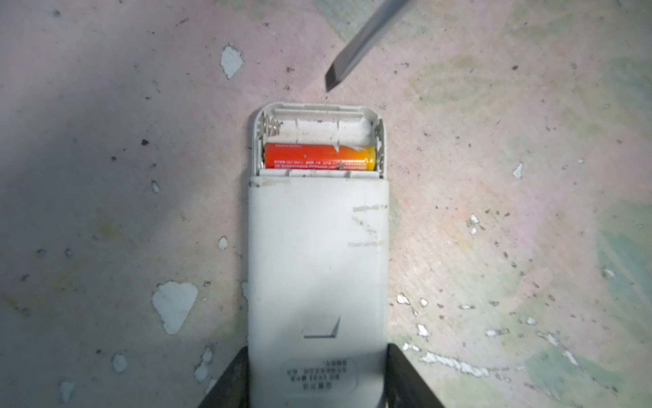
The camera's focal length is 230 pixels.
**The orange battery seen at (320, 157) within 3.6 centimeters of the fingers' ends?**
Nope

